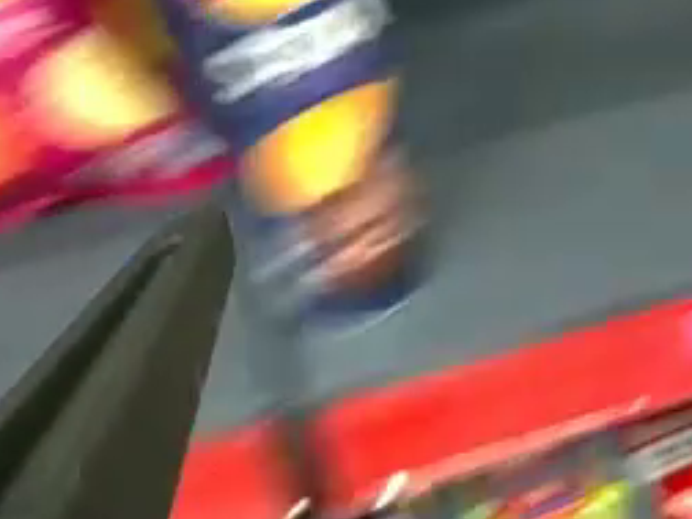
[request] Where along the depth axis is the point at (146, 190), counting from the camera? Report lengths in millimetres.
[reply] 483 mm
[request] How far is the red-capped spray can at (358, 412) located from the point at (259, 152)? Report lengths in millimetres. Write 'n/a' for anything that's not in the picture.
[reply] n/a
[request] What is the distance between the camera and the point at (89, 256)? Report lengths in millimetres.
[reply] 460 mm
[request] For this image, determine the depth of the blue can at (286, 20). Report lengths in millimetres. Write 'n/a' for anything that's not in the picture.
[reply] 292 mm
